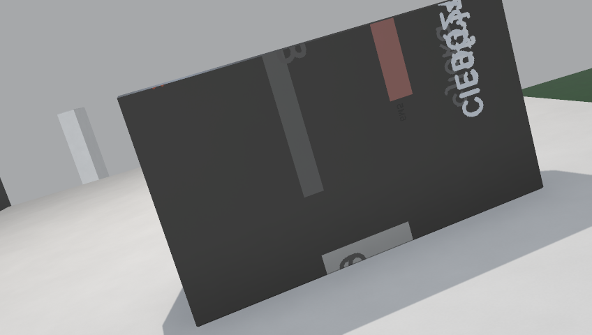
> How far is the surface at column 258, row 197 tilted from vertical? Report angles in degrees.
0°.
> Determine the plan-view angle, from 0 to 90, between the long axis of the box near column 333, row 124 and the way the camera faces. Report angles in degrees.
76°.
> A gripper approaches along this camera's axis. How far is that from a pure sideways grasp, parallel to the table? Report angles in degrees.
10°.
